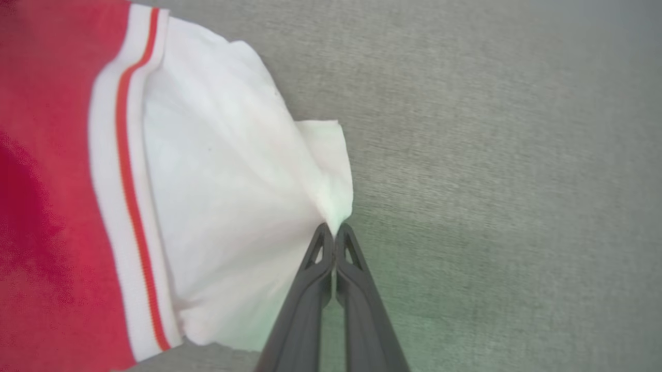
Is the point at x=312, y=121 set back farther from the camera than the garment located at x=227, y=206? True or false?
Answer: true
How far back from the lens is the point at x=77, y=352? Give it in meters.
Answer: 0.103
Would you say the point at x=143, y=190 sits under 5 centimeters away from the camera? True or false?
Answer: false
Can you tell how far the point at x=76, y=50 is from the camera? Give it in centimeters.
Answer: 12.7
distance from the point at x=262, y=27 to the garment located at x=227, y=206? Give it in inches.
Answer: 4.4
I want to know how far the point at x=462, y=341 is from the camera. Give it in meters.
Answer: 0.119
